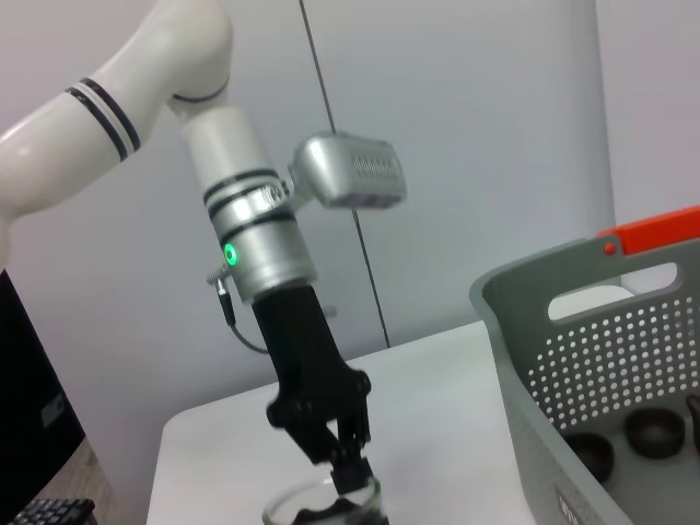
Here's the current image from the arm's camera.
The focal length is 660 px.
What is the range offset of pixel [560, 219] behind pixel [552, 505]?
38.5 cm
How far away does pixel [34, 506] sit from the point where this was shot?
100.7 cm
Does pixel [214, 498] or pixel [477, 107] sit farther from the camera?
Pixel [477, 107]
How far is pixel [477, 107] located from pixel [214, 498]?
50.0 cm
